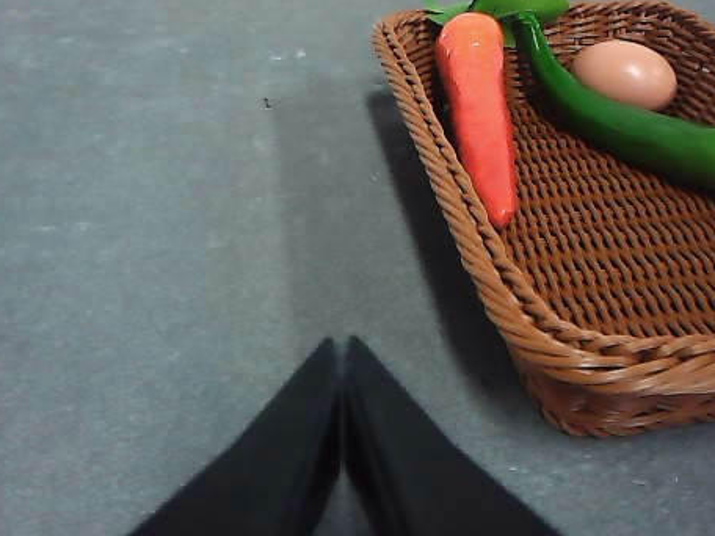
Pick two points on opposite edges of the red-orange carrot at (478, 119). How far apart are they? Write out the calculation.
Actual span ≈ 2.9 cm
Opposite edges: (452, 122), (508, 117)
Span in the image = √((508 − 452)² + (122 − 117)²) = 56 px
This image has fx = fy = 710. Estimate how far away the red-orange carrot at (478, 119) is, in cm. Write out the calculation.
Distance from the camera = focal length × actual span / span in the image = 710 × 2.9 / 56 = 36.8 cm
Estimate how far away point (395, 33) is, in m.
0.423
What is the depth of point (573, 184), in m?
0.368
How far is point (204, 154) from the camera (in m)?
0.425
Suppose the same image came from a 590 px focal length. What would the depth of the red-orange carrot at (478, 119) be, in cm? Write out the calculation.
Distance from the camera = focal length × actual span / span in the image = 590 × 2.9 / 56 = 30.6 cm
